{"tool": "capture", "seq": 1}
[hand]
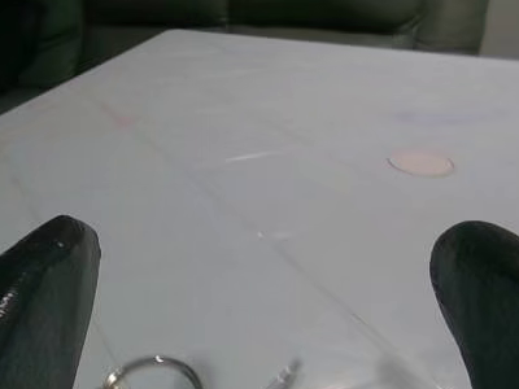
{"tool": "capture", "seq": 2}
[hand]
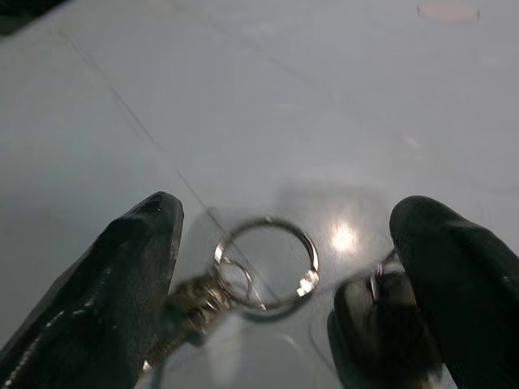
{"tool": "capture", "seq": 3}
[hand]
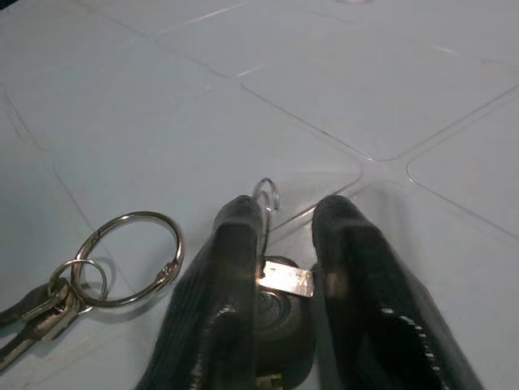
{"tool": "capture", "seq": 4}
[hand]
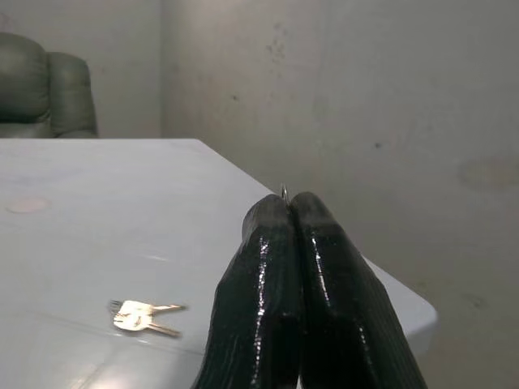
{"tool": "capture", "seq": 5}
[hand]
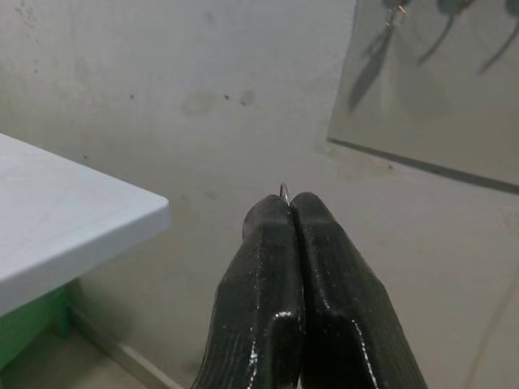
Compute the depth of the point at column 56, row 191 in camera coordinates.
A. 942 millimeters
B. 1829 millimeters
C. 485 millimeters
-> C.
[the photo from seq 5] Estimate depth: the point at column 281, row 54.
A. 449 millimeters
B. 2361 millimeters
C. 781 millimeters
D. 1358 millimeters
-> A.
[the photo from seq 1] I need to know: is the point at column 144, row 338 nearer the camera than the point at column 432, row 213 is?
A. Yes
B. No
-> A.
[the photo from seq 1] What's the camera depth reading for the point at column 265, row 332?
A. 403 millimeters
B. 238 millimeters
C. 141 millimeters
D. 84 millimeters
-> B.
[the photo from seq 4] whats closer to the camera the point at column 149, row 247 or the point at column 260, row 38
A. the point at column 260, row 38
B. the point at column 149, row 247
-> B.
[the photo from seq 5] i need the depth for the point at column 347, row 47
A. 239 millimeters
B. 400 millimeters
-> B.
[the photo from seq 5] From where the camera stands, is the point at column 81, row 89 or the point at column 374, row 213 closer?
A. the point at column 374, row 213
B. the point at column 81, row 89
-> A.
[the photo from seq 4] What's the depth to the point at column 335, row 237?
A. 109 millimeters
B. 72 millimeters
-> B.
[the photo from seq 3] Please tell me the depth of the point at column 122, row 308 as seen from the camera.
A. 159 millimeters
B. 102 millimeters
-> B.
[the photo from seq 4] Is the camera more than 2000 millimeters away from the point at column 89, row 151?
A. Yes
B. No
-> B.
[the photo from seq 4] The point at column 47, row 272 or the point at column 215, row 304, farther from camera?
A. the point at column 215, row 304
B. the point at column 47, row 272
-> B.
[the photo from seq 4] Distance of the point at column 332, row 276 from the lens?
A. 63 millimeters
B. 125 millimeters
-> A.
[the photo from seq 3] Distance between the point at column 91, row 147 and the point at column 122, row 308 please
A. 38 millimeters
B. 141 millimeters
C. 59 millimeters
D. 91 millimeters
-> D.
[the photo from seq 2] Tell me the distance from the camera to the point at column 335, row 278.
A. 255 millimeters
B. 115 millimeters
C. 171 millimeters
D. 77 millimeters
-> B.
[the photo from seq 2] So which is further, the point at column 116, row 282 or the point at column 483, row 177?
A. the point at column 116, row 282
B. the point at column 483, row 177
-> B.
